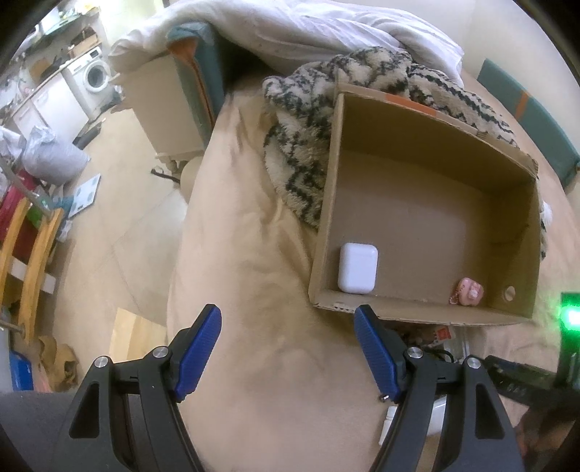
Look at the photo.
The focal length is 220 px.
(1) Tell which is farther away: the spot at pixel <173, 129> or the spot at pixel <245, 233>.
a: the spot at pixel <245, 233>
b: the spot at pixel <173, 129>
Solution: b: the spot at pixel <173, 129>
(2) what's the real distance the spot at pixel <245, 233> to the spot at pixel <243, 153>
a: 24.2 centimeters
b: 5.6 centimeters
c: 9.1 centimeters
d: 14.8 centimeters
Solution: d: 14.8 centimeters
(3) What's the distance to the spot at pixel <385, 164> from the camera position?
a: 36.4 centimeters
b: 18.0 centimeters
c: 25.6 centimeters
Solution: c: 25.6 centimeters
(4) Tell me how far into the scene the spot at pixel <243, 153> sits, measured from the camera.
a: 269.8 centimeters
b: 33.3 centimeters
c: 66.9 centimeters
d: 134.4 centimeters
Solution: b: 33.3 centimeters
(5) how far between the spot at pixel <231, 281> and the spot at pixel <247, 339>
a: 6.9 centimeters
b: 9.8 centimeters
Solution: a: 6.9 centimeters
